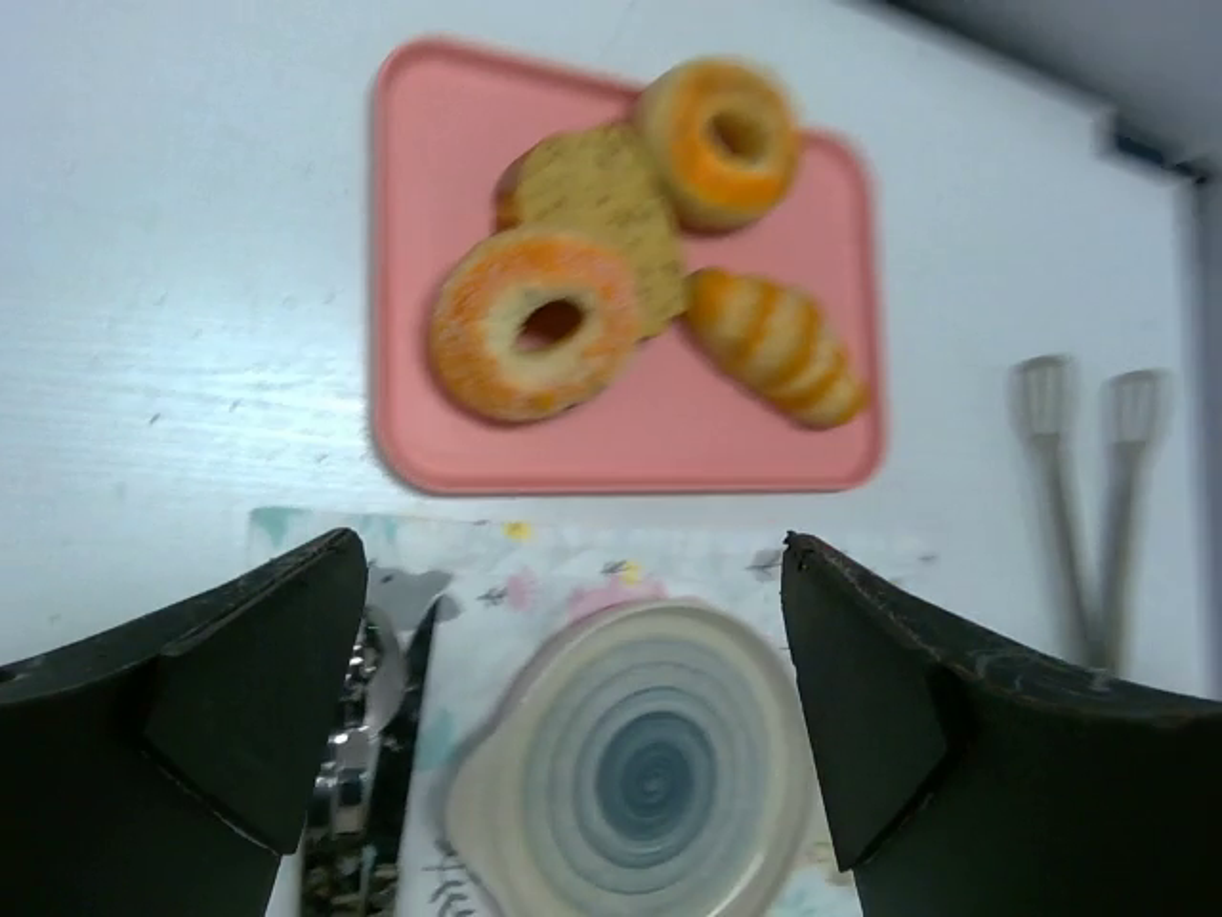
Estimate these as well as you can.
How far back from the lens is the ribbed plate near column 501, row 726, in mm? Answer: 344 mm.
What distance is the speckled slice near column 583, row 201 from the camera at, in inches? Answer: 14.6 in.
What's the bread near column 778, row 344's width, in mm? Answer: 60 mm.
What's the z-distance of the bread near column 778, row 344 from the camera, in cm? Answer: 40.1 cm.
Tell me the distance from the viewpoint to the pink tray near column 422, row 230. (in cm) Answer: 36.0 cm.
